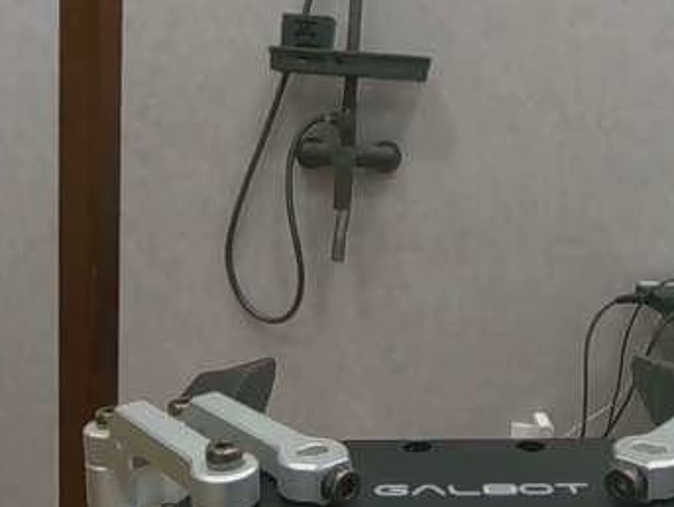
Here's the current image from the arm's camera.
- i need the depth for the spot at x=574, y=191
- The spot at x=574, y=191 lies at roughly 1.43 metres from the camera.
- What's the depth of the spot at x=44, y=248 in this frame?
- Along the camera's viewing axis, the spot at x=44, y=248 is 1.54 metres out.
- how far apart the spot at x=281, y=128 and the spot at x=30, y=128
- The Euclidean distance from the spot at x=281, y=128 to the spot at x=30, y=128 measures 0.47 metres.
